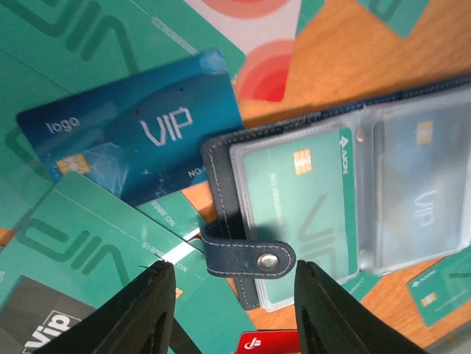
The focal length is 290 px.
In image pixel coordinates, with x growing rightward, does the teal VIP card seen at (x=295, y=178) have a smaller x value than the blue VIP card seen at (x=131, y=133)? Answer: no
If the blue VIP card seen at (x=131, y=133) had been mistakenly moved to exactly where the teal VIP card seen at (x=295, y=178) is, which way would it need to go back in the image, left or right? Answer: left
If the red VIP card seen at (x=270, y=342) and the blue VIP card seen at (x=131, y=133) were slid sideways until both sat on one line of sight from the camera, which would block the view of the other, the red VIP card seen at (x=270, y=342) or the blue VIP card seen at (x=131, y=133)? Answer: the blue VIP card
